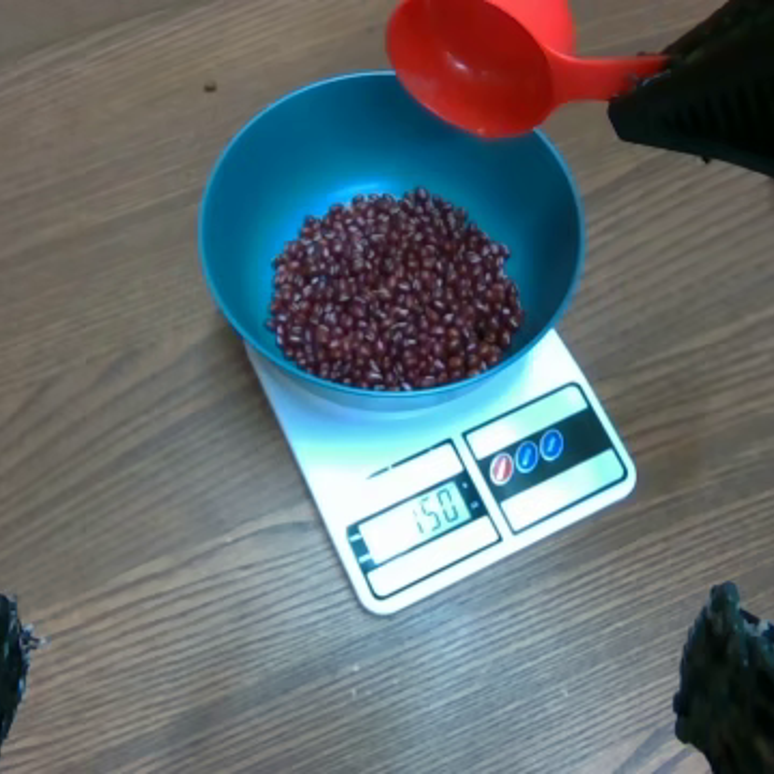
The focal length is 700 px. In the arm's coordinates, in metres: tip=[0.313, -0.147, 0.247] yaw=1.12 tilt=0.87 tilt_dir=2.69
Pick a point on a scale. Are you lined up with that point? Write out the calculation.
Scale: pixel (536, 465)
Spot straight below the gripper: (358, 681)
Error right in the image ~ 0.087 m
Error up in the image ~ 0.100 m
Image right, in the arm's axes = (cos(yaw), sin(yaw)) = (cos(1.12), sin(1.12)) = (0.436, 0.900)
Image up, in the arm's axes = (-sin(yaw), cos(yaw)) = (-0.900, 0.436)
Move = error right * image right + error up * image up = 0.087 * (0.436, 0.900) + 0.100 * (-0.900, 0.436) = (-0.052, 0.122) m
Goal = tip + move = (0.313, -0.147) + (-0.052, 0.122) = (0.261, -0.025) m
Length of the move = sqrt((-0.052)**2 + 0.122**2) = 0.133 m
Lined up (within 0.02 m)? 0.133 >= 0.02, so no
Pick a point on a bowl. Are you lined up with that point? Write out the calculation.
Bowl: pixel (237, 205)
Spot straight below the gripper: (358, 681)
Error right in the image ~ -0.060 m
Error up in the image ~ 0.205 m
Image right, in the arm's axes = (cos(yaw), sin(yaw)) = (cos(1.12), sin(1.12)) = (0.436, 0.900)
Image up, in the arm's axes = (-sin(yaw), cos(yaw)) = (-0.900, 0.436)
Move = error right * image right + error up * image up = -0.060 * (0.436, 0.900) + 0.205 * (-0.900, 0.436) = (-0.211, 0.035) m
Goal = tip + move = (0.313, -0.147) + (-0.211, 0.035) = (0.102, -0.112) m
Length of the move = sqrt((-0.211)**2 + 0.035**2) = 0.214 m
Lined up (within 0.02 m)? 0.214 >= 0.02, so no
